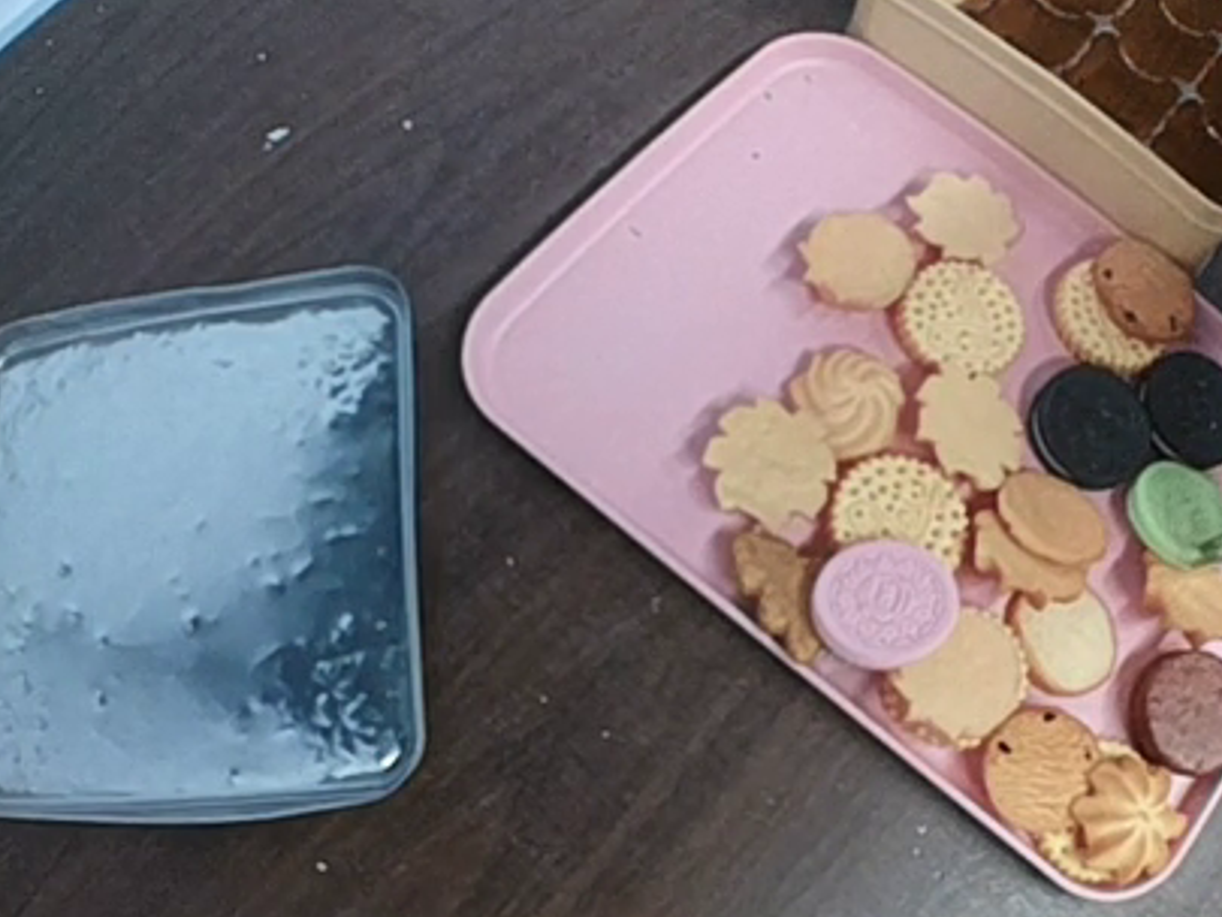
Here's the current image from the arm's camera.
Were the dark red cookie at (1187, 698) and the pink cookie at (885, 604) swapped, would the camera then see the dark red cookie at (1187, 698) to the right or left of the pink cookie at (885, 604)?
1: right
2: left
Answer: 2
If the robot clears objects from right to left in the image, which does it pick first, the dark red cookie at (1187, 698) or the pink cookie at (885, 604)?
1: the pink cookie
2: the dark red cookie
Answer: 2
